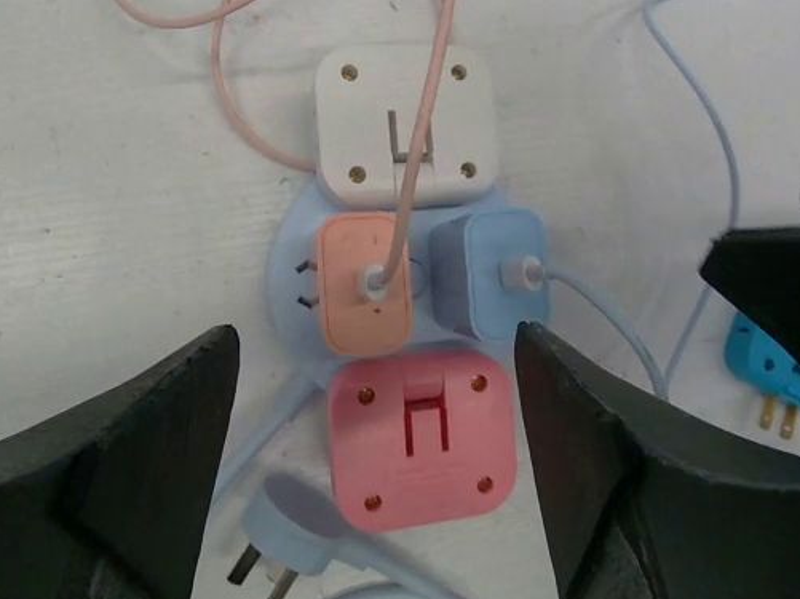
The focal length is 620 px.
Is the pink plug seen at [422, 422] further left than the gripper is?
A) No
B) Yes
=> A)
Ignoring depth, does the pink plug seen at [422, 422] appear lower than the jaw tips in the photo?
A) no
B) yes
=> B)
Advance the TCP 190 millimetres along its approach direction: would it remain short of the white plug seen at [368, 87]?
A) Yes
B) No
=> B)
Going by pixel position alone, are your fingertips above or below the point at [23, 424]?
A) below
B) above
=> B)
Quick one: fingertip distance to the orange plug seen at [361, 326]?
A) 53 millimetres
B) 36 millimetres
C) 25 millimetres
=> B)
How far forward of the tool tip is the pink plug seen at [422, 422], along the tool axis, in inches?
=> 0.5 inches
